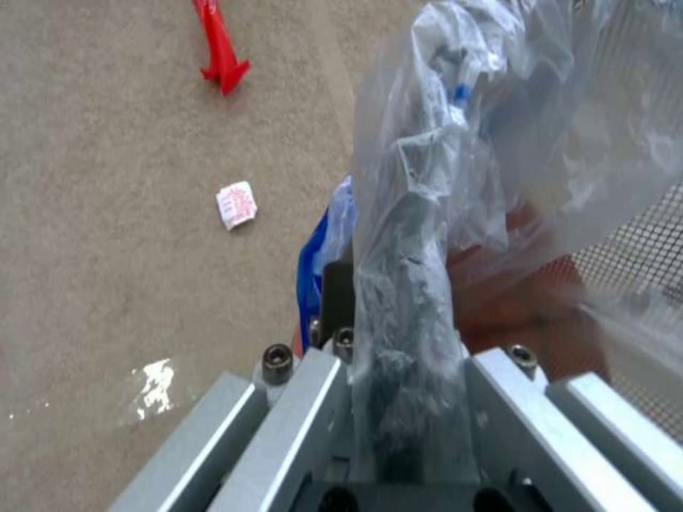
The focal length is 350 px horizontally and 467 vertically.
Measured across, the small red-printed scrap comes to 4.8 centimetres.
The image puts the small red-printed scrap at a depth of 46.5 centimetres.
